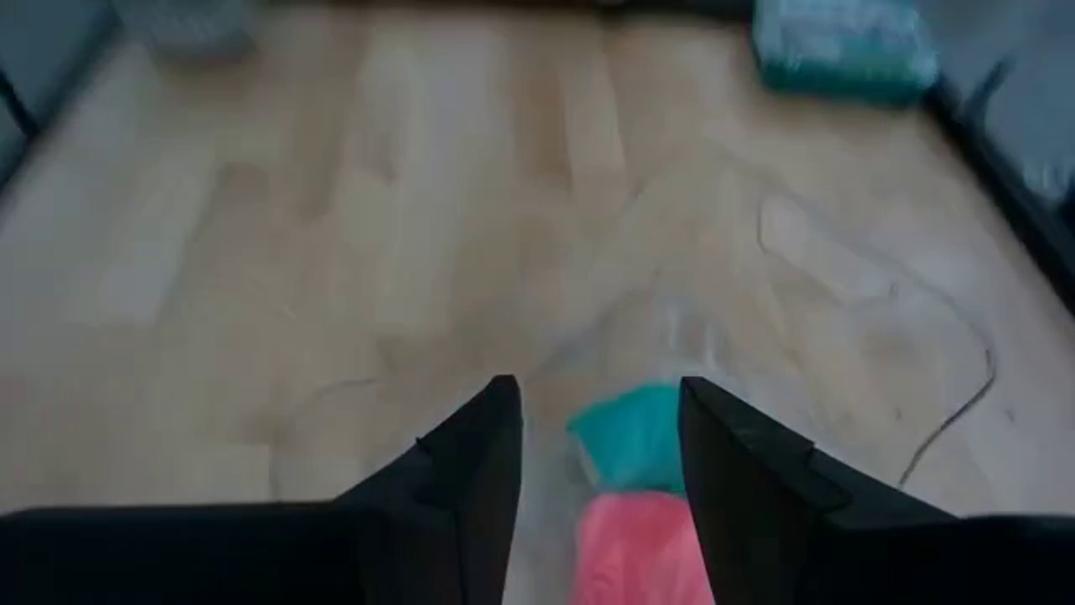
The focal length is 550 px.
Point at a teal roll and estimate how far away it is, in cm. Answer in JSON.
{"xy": [630, 432], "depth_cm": 24.0}
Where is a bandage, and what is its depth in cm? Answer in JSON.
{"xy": [635, 547], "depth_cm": 20.9}
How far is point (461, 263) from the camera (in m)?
0.355
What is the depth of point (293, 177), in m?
0.381
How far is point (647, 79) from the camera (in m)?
0.487
